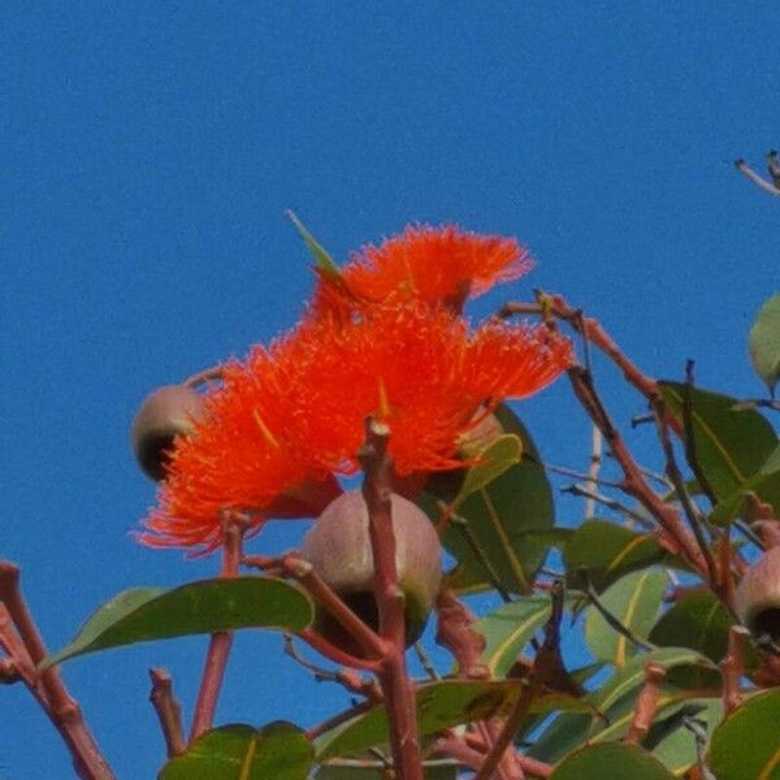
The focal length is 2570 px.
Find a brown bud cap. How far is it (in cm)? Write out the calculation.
Pixel: (356, 563)
Opposite edges: (317, 520), (432, 607)
Size in pixels = sqrt((432 - 317)^2 + (607 - 520)^2) = 144 px
Real size: about 2.9 cm
Distance = focal length * real size / size in pixels = 2570 * 2.9 / 144 = 51.8 cm
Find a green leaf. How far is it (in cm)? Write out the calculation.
Pixel: (191, 614)
Opposite edges: (43, 661), (306, 596)
Size in pixels = sqrt((306 - 43)^2 + (661 - 596)^2) = 271 px
Real size: about 5.0 cm
Distance = focal length * real size / size in pixels = 2570 * 5.0 / 271 = 47.4 cm
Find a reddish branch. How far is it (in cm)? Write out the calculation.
Pixel: (216, 642)
Opposite edges: (193, 741), (237, 520)
Size in pixels = sqrt((237 - 193)^2 + (741 - 520)^2) = 225 px
Real size: about 4.2 cm
Distance = focal length * real size / size in pixels = 2570 * 4.2 / 225 = 48.0 cm
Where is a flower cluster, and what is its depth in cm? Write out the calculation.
Pixel: (356, 380)
Opposite edges: (142, 536), (528, 267)
Size in pixels = sqrt((528 - 142)^2 + (536 - 267)^2) = 470 px
Real size: about 10.2 cm
Distance = focal length * real size / size in pixels = 2570 * 10.2 / 470 = 55.8 cm
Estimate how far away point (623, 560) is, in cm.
70.1
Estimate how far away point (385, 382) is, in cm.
54.5
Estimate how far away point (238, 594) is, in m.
0.471
